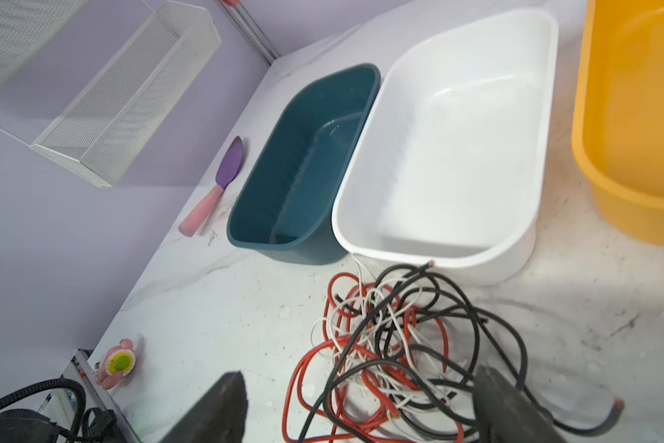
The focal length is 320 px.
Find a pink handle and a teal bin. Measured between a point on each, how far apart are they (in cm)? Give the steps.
Pink handle: at (201, 211), depth ≈ 53.0 cm
Teal bin: at (279, 222), depth ≈ 42.1 cm
Gap across the image ≈ 15.8 cm
Depth gap = 53.0 − 42.1 = 10.9 cm
Straight-line distance = √(gap across the image² + depth gap²) = √(15.8² + 10.9²) = 19.2 cm
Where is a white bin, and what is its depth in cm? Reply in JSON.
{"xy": [441, 189], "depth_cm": 30.9}
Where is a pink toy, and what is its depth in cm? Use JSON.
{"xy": [120, 359], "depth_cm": 41.9}
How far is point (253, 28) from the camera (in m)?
0.785
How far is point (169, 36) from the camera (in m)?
0.630
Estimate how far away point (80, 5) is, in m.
0.460
